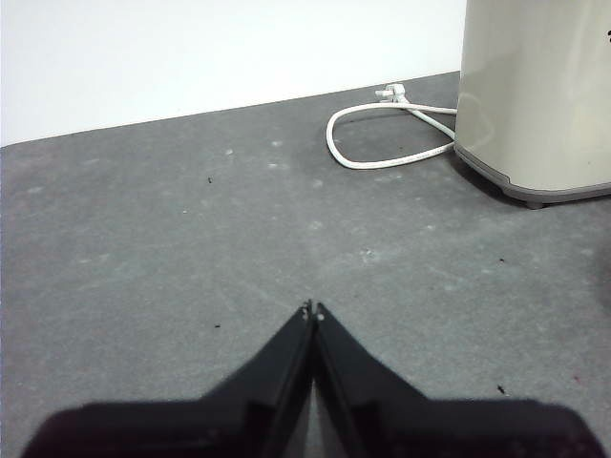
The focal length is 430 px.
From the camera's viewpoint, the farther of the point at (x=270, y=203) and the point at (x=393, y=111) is the point at (x=393, y=111).
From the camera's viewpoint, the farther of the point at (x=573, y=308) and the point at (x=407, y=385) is the point at (x=573, y=308).
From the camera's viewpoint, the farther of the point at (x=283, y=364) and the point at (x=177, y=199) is the point at (x=177, y=199).
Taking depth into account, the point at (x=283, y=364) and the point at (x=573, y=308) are twenty-six centimetres apart.
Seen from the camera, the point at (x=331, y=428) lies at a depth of nine centimetres.
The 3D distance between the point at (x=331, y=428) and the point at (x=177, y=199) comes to forty-two centimetres.
